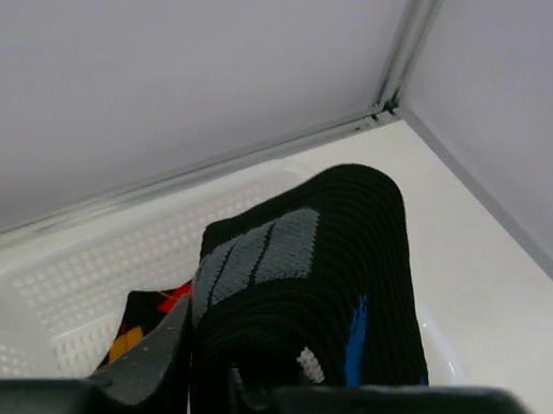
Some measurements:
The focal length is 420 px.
Q1. By how much, and which way, is the white basket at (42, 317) off to the side of the gripper? Measure in cm. Number only. Count right as positive.
A1. -16.3

Q2. I need to line up with the black sock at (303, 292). How far sideways? Measure in cm. Number only. Count right as positive.
A2. 2.3

Q3. Along the approach axis only, how far from the fingertips to the white basket? Measure in cm. Number only.
A3. 12.7

